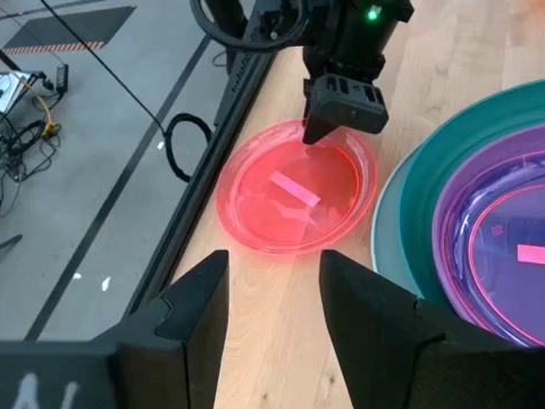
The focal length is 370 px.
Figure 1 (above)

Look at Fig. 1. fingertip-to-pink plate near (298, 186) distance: 26.1 centimeters
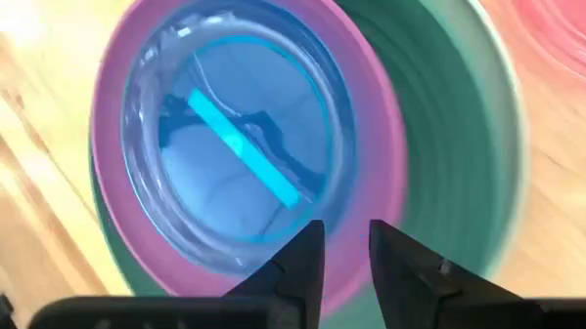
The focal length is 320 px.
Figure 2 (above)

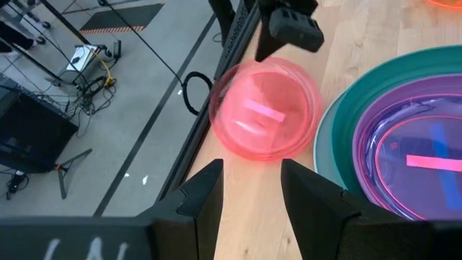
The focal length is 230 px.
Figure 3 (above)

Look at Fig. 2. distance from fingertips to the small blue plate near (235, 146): 11.2 centimeters
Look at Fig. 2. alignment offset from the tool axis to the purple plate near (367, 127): 1.6 centimeters right / 2.4 centimeters up
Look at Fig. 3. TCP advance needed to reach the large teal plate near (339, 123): 16.6 centimeters
